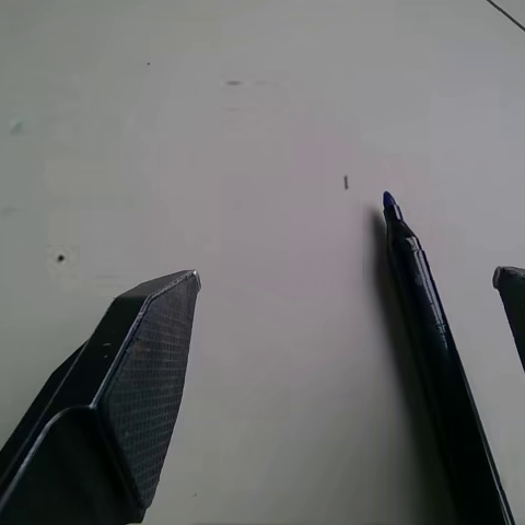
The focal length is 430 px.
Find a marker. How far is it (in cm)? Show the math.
Location: (432, 328)
Endpoints: (417, 368), (458, 355)
Span in the image = sqrt((458 - 417)^2 + (368 - 355)^2) = 43 px
Actual span: about 1.1 cm
Distance from the camera = focal length * actual span / span in the image = 430 * 1.1 / 43 = 11.0 cm
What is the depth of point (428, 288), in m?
0.117
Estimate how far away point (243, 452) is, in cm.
9.7
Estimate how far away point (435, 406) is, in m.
0.103
